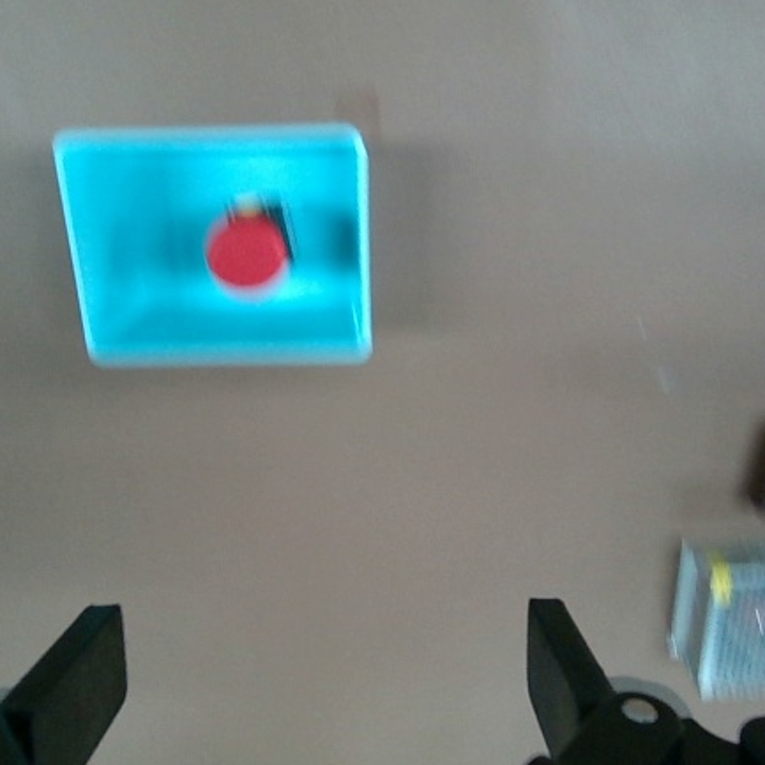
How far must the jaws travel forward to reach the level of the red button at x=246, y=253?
Approx. 6.5 inches
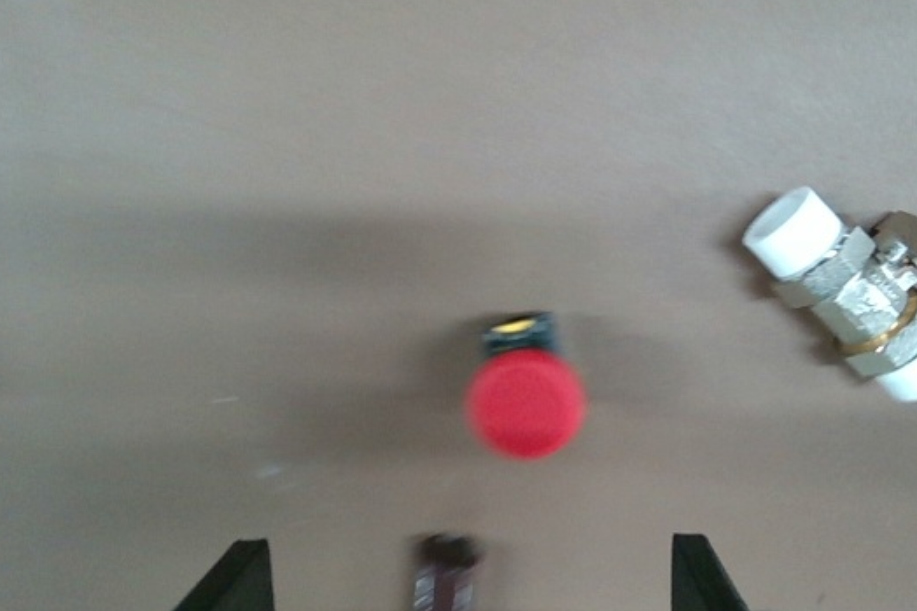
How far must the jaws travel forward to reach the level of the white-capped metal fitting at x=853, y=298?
Approx. 4.0 inches
